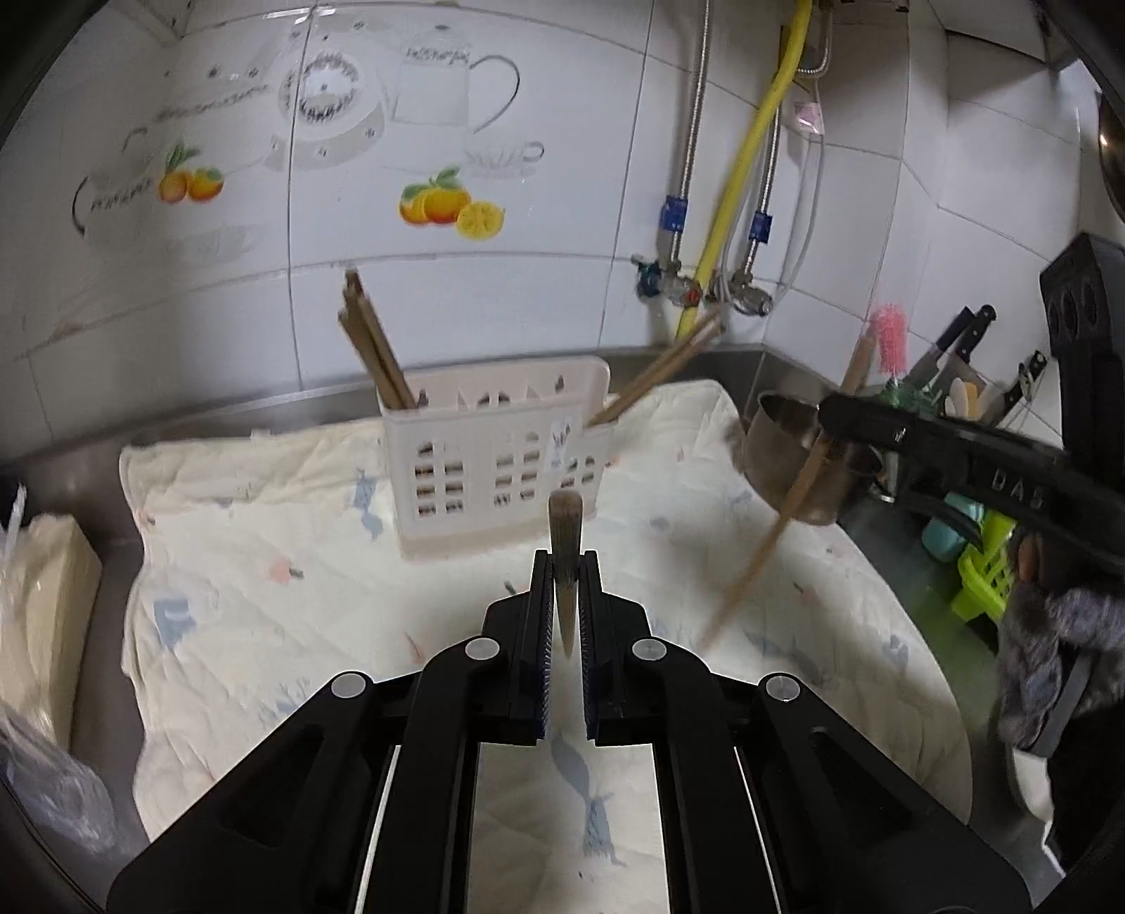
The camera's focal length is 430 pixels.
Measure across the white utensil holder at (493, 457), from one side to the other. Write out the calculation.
Real size ≈ 15.5 cm
Edge pixels: (491, 362), (509, 541)
Apparent size = √((509 - 491)² + (541 - 362)²) = 180 px
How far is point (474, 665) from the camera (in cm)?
7.2
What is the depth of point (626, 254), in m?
0.448
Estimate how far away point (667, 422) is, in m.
0.555
